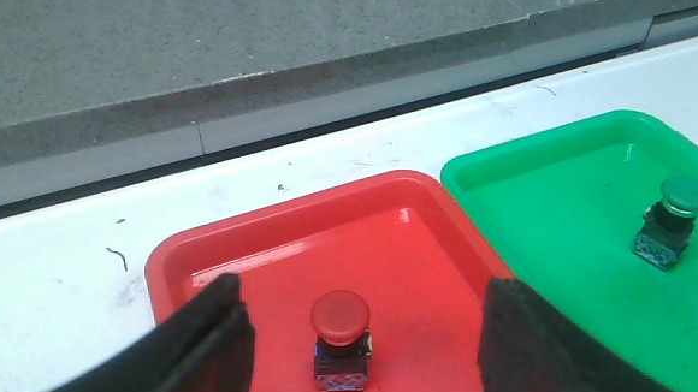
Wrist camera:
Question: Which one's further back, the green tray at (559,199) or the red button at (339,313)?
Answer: The green tray

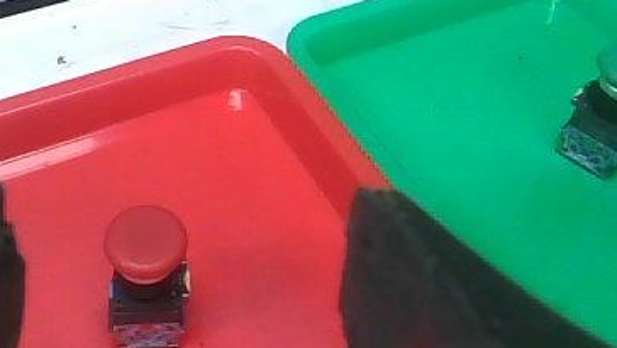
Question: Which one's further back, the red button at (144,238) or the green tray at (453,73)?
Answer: The green tray

